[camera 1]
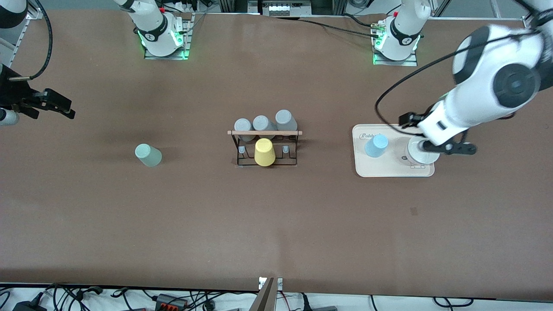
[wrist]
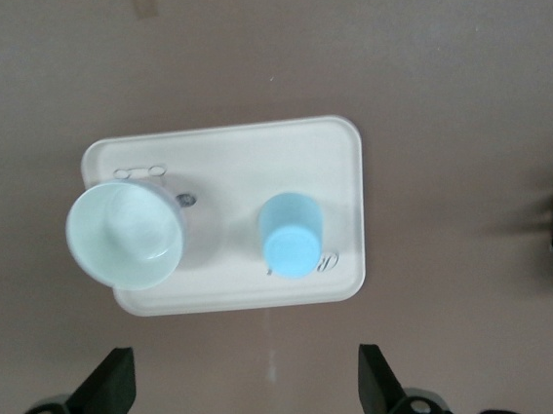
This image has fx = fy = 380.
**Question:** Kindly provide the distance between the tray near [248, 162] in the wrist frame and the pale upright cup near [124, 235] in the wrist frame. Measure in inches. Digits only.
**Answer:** 6.5

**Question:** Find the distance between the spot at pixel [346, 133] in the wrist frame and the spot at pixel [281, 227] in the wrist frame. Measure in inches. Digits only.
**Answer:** 5.3

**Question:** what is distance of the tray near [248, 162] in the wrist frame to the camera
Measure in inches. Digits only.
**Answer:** 16.5

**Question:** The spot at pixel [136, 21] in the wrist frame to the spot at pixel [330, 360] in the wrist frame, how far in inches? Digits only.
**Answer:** 18.2

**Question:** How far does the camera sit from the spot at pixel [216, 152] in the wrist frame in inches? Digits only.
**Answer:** 16.3

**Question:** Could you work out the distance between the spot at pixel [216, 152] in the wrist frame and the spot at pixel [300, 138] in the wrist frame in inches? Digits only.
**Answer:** 3.7

